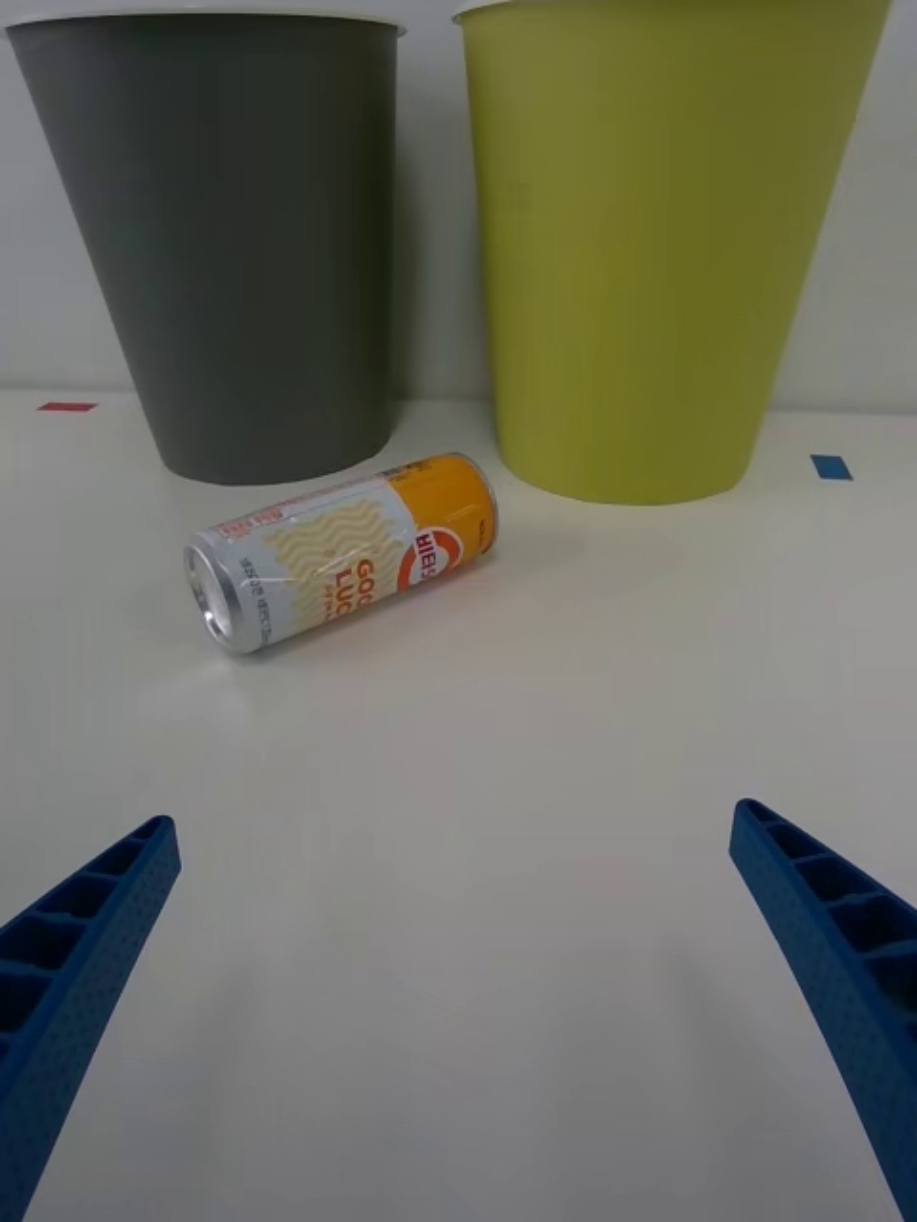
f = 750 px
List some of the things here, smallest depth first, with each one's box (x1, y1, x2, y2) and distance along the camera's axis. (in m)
1. orange and white can: [185, 453, 499, 653]; 0.290 m
2. yellow-green bin: [458, 0, 888, 504]; 0.325 m
3. dark gray bin: [8, 11, 399, 483]; 0.359 m

